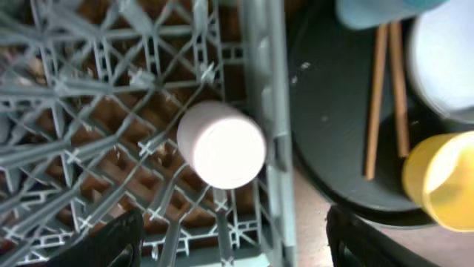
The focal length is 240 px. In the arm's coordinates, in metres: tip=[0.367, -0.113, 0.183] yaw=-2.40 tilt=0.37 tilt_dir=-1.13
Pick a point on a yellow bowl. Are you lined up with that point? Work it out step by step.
Yellow bowl: pixel (438, 150)
Going straight down, the gripper lands at: (223, 167)
Error right in the image ~ 0.248 m
Error up in the image ~ 0.000 m
Image right, in the arm's axes = (cos(yaw), sin(yaw)) = (cos(-2.40), sin(-2.40)) = (-0.737, -0.675)
Image up, in the arm's axes = (-sin(yaw), cos(yaw)) = (0.675, -0.737)
Move = error right * image right + error up * image up = 0.248 * (-0.737, -0.675) + 0.000 * (0.675, -0.737) = (-0.183, -0.167) m
New position = tip + move = (0.367, -0.113) + (-0.183, -0.167) = (0.184, -0.280) m
Length of the move = sqrt((-0.183)**2 + (-0.167)**2) = 0.248 m
Lined up (within 0.02 m)? 0.248 >= 0.02, so no
